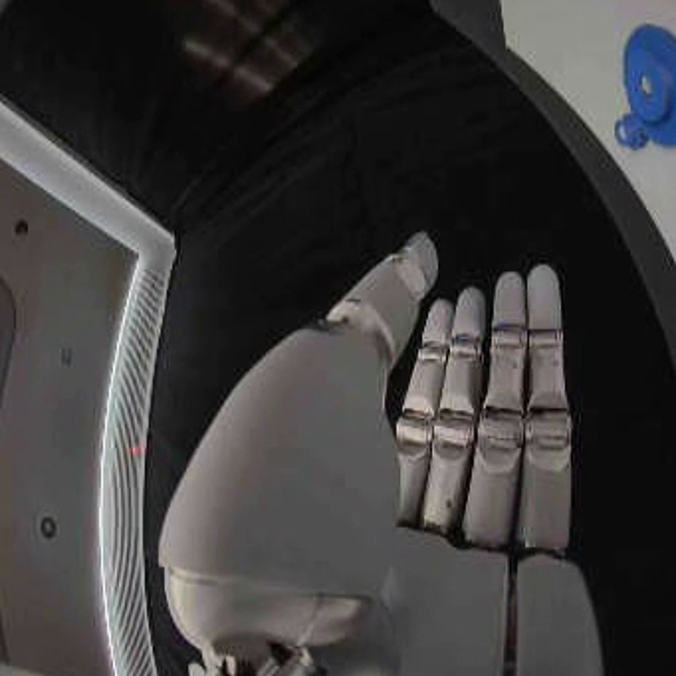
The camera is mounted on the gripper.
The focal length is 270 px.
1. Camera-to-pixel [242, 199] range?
about 1.295 metres
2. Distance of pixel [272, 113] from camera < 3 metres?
yes
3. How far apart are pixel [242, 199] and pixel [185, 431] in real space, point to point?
about 0.949 metres
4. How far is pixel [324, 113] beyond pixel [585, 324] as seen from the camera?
about 0.689 metres
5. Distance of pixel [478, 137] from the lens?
about 0.689 metres
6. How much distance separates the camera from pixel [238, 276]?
about 1.128 metres
